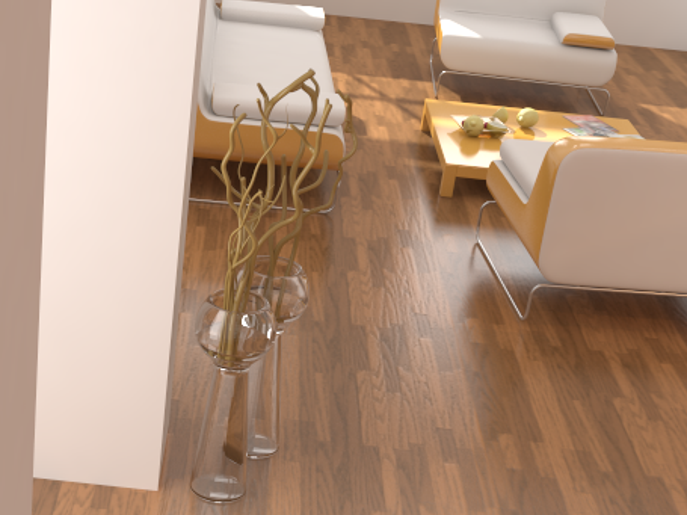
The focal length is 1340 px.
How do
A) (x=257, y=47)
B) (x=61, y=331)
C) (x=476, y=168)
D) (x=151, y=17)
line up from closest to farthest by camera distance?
(x=151, y=17), (x=61, y=331), (x=476, y=168), (x=257, y=47)

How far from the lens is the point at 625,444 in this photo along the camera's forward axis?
400cm

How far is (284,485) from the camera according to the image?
11.6 ft

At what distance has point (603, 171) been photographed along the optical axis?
450 centimetres

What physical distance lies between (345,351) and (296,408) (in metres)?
0.45

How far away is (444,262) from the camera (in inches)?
203

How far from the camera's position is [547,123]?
656 cm

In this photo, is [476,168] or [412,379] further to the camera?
[476,168]

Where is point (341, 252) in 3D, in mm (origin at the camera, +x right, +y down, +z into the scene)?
(-8, -16, 5105)

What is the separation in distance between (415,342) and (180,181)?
1.56 metres

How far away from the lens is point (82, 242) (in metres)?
3.15

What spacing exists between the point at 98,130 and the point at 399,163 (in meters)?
3.26

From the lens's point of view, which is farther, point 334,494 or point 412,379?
point 412,379

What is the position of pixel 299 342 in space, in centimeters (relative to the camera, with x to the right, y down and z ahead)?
(-14, 27, 434)

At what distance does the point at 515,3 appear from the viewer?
7.70 m

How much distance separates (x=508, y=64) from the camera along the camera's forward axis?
7.22m

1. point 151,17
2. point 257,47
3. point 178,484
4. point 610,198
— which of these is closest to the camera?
point 151,17

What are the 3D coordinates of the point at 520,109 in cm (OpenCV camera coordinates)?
(86, -72, 673)

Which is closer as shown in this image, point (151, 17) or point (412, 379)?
point (151, 17)

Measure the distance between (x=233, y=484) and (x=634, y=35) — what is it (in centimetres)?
643

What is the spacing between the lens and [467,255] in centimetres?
524

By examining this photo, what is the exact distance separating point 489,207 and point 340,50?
2.58m

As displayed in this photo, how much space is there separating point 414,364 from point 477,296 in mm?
664
